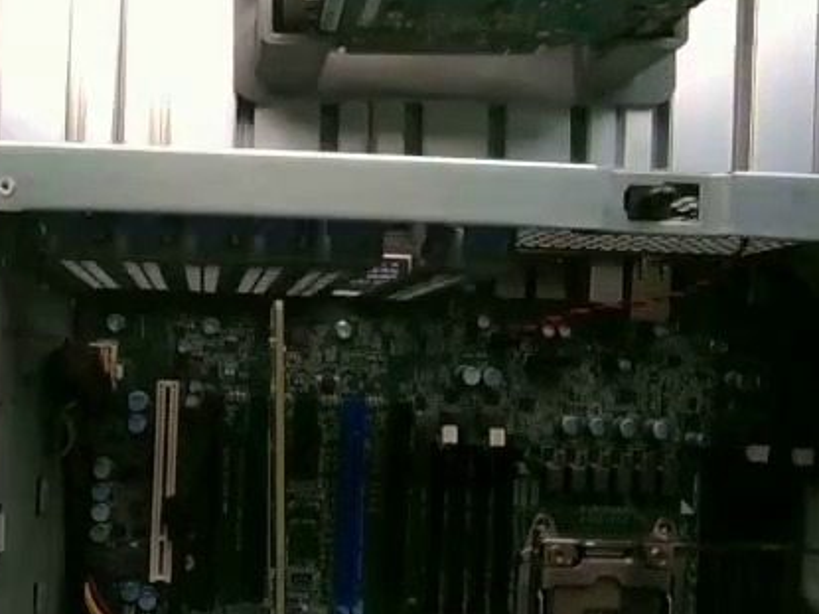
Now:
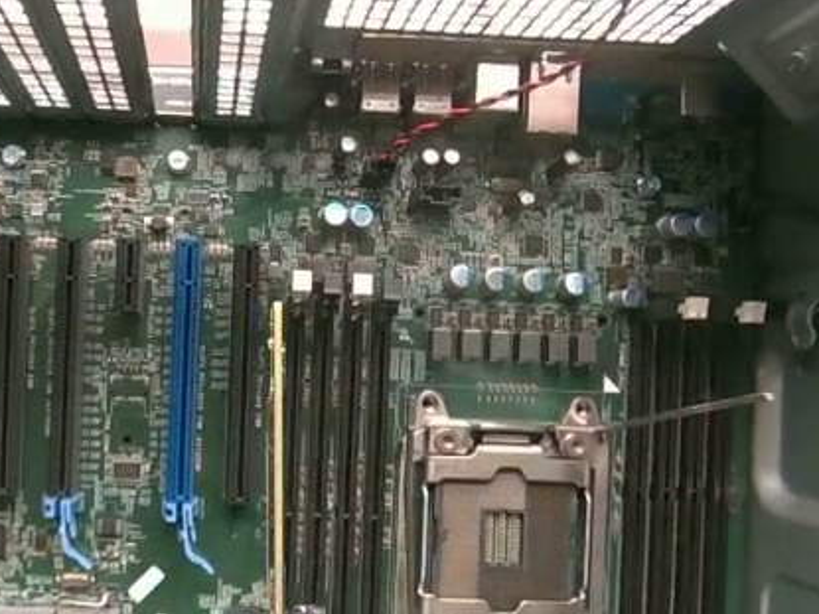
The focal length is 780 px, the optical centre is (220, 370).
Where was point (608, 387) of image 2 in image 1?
[685, 510]
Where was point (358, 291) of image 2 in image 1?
[493, 442]
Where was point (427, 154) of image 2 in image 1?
[545, 329]
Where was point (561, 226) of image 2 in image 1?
[648, 379]
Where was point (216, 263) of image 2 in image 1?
[373, 412]
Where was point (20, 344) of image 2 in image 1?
[219, 479]
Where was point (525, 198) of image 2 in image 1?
[623, 364]
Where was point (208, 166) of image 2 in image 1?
[367, 334]
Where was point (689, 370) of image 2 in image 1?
[750, 498]
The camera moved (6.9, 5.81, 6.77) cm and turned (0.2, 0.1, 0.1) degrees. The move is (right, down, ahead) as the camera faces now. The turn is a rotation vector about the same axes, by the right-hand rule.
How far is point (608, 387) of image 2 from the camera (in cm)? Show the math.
Same point in image 1: (685, 510)
Lens distortion: small
Corrected for the turn = (685, 510) rotated by (-0.2, -0.1, -0.1) degrees = (684, 512)
Parallax in y = 512 - 387 = 125 px
Pixels from centre = 512 - 370 = 142 px
Depth = (focal length * move down - pixels from centre * move ahead) / parallax = (780 * 5.81 - 142 * 6.77) / 125 = (4531.8 - 961.34) / 125 = 3570.46 / 125 = 28.6 cm
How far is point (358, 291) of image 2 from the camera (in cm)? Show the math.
Same point in image 1: (493, 442)
Lens distortion: small
Corrected for the turn = (493, 442) rotated by (-0.2, -0.1, -0.1) degrees = (492, 444)
Parallax in y = 444 - 291 = 153 px
Pixels from centre = 444 - 370 = 74 px
Depth = (focal length * move down - pixels from centre * move ahead) / parallax = (780 * 5.81 - 74 * 6.77) / 153 = (4531.8 - 500.98) / 153 = 4030.82 / 153 = 26.3 cm
